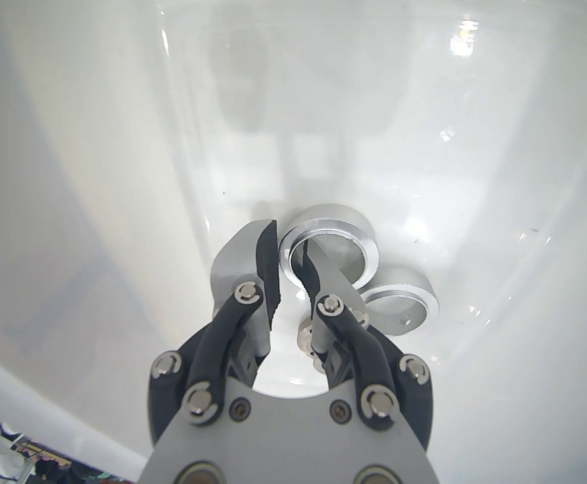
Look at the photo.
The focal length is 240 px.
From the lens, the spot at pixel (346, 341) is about 3.0 inches away.
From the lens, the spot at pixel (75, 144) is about 4.4 inches away.
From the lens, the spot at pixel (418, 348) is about 6.8 inches away.
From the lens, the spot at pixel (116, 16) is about 3.1 inches away.
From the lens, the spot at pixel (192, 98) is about 3.7 inches away.
